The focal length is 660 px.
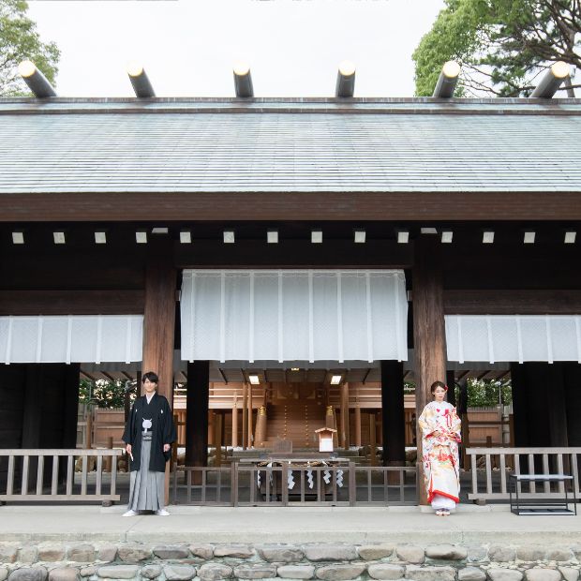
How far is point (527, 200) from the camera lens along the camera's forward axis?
598 centimetres

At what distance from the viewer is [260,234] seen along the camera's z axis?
714 centimetres

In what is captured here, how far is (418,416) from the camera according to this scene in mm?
6809

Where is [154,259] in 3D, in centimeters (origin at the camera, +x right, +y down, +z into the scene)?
(-143, -33, 697)

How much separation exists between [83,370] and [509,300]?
8.70 m

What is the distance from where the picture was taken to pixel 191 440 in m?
10.9

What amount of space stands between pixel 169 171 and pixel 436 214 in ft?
8.52

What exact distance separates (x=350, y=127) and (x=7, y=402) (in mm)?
5664

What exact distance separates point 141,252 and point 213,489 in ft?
13.7

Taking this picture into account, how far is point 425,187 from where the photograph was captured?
6062mm

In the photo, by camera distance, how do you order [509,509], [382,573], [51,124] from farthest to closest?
[51,124] → [509,509] → [382,573]

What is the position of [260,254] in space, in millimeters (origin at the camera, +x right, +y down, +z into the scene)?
(-312, -381, 7016)

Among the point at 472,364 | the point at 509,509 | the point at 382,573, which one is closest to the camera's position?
the point at 382,573

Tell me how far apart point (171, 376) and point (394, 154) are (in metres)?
3.37

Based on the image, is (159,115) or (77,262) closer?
(77,262)

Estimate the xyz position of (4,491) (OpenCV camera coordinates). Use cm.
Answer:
(-359, 252, 832)

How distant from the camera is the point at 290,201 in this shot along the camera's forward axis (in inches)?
236

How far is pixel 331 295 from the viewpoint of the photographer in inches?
275

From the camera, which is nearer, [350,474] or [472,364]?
[350,474]

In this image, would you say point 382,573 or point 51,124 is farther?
point 51,124

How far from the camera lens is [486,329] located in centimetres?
698

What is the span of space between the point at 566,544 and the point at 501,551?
53cm

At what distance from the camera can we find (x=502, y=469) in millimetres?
6043
